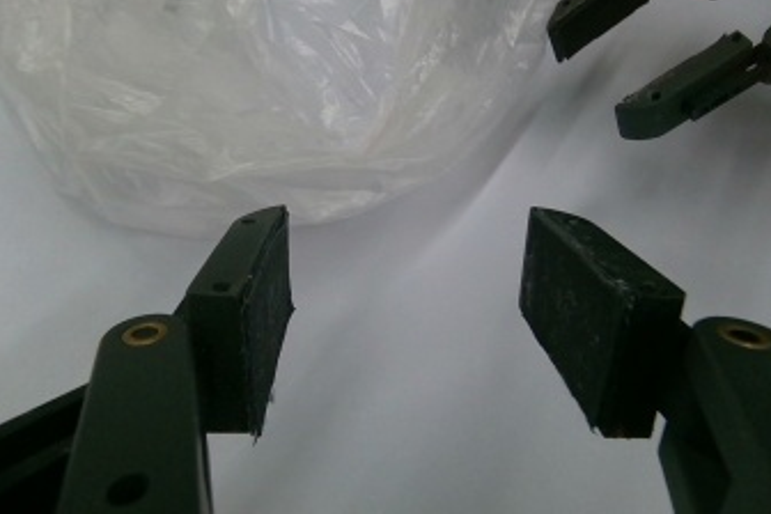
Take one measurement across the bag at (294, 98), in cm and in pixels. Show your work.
Actual size: about 21.2 cm
Opposite edges: (5, 98), (528, 98)
Apparent size = 528 - 5 = 523 px
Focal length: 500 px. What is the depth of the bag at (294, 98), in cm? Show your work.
Distance from the camera = focal length * actual size / apparent size = 500 * 21.2 / 523 = 20.3 cm
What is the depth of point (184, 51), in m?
0.198
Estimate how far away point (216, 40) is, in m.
0.202
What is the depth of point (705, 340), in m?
0.068
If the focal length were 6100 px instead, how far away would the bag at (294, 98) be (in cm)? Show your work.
Distance from the camera = focal length * actual size / apparent size = 6100 * 21.2 / 523 = 247.3 cm
